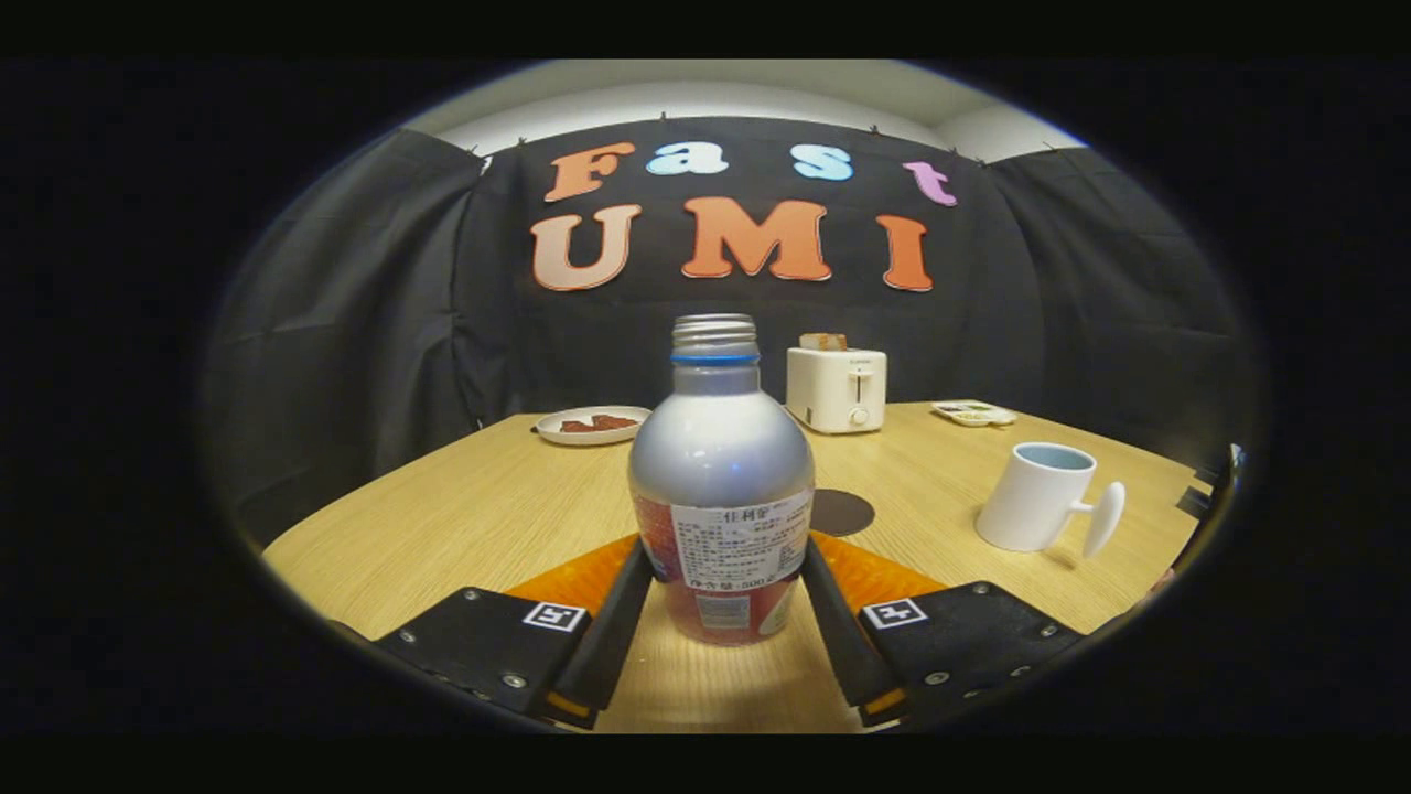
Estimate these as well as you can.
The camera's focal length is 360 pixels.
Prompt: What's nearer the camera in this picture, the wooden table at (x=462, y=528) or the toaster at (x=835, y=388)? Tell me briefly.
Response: The wooden table is nearer the lens.

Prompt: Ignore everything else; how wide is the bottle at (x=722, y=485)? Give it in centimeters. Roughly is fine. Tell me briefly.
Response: Probably around 6 centimeters.

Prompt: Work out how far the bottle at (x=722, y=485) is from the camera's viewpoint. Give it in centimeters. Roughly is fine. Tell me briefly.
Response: Somewhere near 9 centimeters.

